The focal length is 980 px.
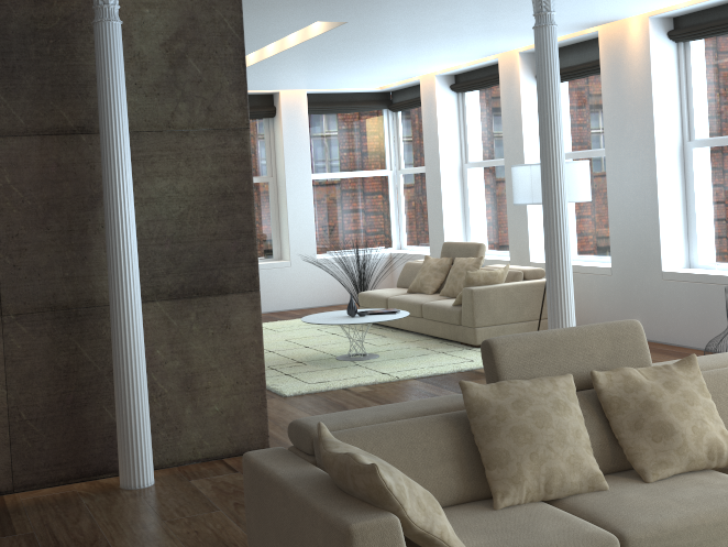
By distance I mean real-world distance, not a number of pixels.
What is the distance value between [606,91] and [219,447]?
18.4ft

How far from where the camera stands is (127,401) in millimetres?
5399

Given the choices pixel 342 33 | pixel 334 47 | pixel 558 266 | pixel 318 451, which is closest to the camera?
pixel 318 451

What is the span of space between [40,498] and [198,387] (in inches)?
43.1

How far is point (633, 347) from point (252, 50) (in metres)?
5.97

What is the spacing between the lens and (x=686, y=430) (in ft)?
13.0

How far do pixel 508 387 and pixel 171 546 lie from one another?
1.79 meters

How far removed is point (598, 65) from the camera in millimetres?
9965

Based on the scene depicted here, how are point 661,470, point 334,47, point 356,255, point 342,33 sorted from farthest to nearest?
point 356,255 → point 334,47 → point 342,33 → point 661,470

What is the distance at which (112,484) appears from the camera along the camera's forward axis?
5547mm

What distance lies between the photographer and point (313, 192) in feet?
45.3

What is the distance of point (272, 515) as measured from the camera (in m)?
3.55

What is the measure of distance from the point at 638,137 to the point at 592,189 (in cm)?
127

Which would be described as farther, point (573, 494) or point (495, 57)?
point (495, 57)

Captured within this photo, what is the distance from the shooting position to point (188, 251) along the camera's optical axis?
19.1 ft

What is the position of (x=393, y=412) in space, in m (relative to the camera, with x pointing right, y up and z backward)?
(0.11, -0.55, -3.91)

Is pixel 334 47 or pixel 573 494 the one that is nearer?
pixel 573 494

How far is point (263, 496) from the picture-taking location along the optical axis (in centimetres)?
362

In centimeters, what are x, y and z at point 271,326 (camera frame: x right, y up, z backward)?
(-112, -63, -1173)

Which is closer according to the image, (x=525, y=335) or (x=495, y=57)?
(x=525, y=335)

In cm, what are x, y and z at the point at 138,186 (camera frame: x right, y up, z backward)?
(-133, 51, -566)

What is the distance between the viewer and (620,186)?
953 centimetres

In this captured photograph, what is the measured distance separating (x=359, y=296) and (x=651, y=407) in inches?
304
